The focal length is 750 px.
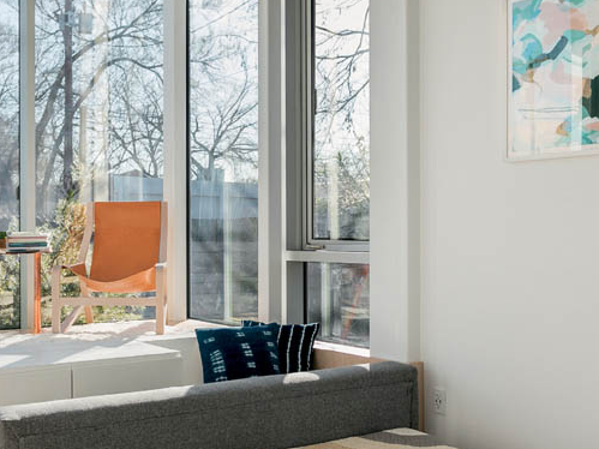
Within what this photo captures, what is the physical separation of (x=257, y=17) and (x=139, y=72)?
1.08 metres

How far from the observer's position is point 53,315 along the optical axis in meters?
4.20

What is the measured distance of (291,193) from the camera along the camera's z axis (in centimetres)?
415

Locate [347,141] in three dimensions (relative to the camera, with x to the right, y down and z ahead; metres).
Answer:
(0.23, -0.42, 3.87)

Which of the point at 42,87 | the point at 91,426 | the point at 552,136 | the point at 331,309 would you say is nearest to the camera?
the point at 91,426

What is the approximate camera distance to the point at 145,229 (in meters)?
4.54

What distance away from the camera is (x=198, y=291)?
4794 mm

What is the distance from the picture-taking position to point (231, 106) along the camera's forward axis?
456 centimetres

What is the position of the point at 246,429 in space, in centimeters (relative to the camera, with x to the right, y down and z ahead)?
(-18, 70, 256)

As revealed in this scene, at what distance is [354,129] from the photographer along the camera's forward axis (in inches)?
151

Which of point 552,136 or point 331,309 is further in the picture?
point 331,309

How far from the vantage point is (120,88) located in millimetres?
4973

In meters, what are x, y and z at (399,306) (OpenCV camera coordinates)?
(0.40, 0.34, 3.21)

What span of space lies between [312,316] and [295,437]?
1.40 m

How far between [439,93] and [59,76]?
2.71 metres

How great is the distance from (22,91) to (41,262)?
1.09m

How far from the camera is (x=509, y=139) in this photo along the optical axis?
9.35ft

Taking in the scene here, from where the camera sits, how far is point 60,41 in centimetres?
478

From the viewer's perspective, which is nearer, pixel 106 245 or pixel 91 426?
pixel 91 426

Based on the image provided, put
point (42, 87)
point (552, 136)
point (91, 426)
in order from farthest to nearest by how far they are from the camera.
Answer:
point (42, 87), point (552, 136), point (91, 426)

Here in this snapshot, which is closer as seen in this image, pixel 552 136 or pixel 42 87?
pixel 552 136

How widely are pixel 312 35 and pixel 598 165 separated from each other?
77.4 inches

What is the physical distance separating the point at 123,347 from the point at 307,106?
5.48ft
